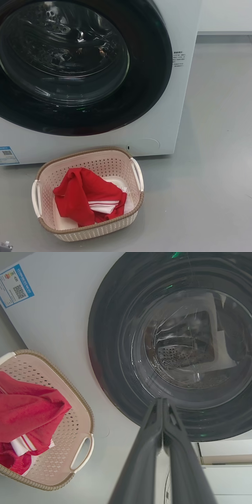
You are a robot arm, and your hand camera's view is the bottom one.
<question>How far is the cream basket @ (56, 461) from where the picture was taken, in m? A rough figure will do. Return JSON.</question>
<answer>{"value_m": 0.47}</answer>
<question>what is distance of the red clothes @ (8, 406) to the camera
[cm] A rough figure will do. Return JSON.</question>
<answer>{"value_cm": 37}</answer>
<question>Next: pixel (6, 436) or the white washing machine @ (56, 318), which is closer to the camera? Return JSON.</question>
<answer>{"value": "pixel (6, 436)"}</answer>
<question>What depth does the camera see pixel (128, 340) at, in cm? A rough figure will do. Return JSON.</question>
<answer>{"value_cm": 40}</answer>
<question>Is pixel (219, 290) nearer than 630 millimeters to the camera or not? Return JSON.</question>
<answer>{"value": true}</answer>
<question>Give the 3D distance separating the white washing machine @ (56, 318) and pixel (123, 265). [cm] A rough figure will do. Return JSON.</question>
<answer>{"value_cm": 19}</answer>
